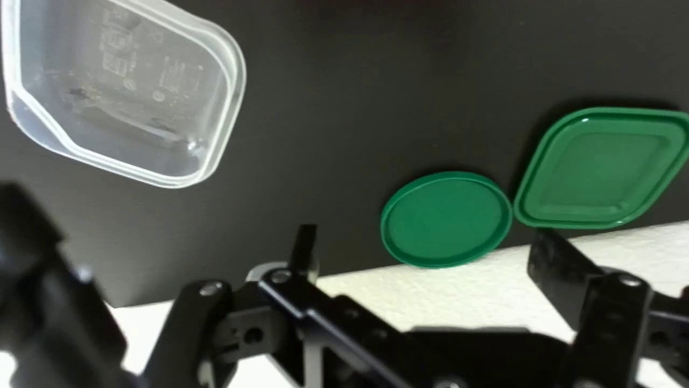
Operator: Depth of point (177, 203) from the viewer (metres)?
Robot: ~0.260 metres.
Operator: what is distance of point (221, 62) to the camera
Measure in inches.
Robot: ~6.3 inches.
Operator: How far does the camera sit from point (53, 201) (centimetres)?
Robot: ~25.6 centimetres.
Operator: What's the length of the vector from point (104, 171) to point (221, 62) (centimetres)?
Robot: ~13.2 centimetres.
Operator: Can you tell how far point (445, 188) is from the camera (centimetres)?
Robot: ~25.2 centimetres.
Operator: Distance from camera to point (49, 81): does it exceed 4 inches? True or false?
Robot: True.
